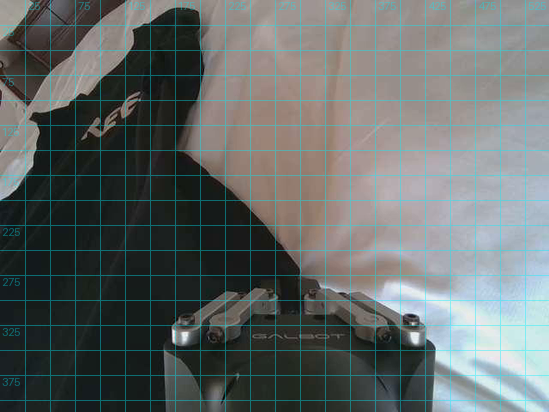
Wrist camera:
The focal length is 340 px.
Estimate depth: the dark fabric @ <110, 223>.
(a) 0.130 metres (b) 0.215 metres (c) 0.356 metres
c
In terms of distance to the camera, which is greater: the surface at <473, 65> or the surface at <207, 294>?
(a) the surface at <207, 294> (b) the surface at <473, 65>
a
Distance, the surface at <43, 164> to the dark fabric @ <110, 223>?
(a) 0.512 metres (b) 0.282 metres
b
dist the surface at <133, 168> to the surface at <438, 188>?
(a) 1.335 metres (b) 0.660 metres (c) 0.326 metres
c
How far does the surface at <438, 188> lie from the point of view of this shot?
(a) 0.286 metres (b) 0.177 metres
b
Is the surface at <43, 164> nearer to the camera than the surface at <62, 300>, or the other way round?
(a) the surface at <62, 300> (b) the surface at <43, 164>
a
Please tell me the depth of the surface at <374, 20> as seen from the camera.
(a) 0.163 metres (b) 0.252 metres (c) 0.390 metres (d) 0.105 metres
b
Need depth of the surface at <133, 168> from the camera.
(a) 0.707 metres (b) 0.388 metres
b
